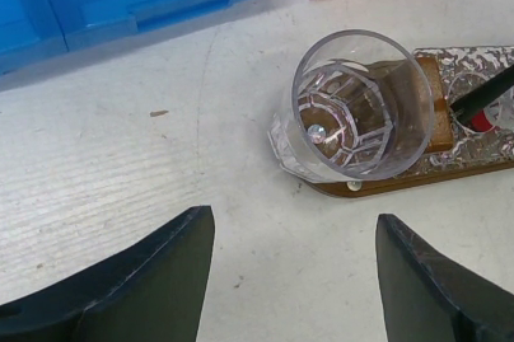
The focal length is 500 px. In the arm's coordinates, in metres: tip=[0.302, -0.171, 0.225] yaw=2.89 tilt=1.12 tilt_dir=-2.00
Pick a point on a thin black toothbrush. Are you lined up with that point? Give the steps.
Thin black toothbrush: pixel (480, 98)
Where the gripper would land if lowered straight down: (200, 247)
Offset right in the picture ≈ 0.143 m
Offset up in the picture ≈ 0.087 m
Picture right, in the arm's axes = (cos(yaw), sin(yaw)) = (cos(2.89), sin(2.89)) = (-0.969, 0.249)
Picture up, in the arm's axes = (-sin(yaw), cos(yaw)) = (-0.249, -0.969)
Move = offset right · picture right + offset up · picture up = 0.143 · (-0.969, 0.249) + 0.087 · (-0.249, -0.969) = (-0.160, -0.049) m
New position = tip + move = (0.302, -0.171) + (-0.160, -0.049) = (0.142, -0.220) m
Length of the move = √((-0.160)² + (-0.049)²) = 0.167 m
Lined up (within 0.02 m)? 0.167 ≥ 0.02, so no
